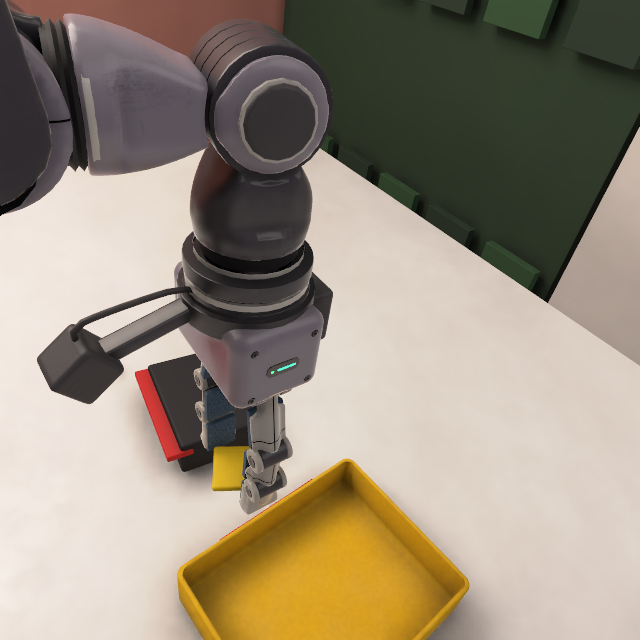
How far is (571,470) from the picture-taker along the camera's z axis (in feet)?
2.250

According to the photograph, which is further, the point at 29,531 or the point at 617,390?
the point at 617,390

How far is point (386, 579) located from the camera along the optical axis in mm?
534

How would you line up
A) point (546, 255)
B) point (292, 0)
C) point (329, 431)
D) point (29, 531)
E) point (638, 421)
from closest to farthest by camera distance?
1. point (29, 531)
2. point (329, 431)
3. point (638, 421)
4. point (546, 255)
5. point (292, 0)

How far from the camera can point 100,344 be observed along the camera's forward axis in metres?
0.235

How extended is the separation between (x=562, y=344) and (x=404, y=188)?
0.821m

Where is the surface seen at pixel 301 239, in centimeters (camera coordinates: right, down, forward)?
(-0.8, -3.7, 23.7)

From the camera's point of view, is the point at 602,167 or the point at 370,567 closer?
the point at 370,567

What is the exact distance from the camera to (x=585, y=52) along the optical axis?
1046 mm

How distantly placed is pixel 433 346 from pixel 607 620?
1.382ft

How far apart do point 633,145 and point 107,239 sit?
1.045 meters

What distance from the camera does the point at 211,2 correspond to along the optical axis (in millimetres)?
1717

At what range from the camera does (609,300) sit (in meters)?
1.177

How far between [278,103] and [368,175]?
157.2 cm

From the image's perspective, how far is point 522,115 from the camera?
124.4 cm

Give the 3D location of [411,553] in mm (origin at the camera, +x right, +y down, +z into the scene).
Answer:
(98, 249, 555)

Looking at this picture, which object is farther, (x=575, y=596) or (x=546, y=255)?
(x=546, y=255)

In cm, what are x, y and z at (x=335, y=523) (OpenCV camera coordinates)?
(1.7, 22.5, 57.4)

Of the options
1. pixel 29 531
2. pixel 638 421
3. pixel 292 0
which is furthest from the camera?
pixel 292 0

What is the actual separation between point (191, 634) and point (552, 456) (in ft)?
1.626

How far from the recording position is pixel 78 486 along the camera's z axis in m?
0.576

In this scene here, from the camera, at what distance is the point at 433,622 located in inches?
18.42

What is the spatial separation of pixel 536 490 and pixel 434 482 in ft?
0.432
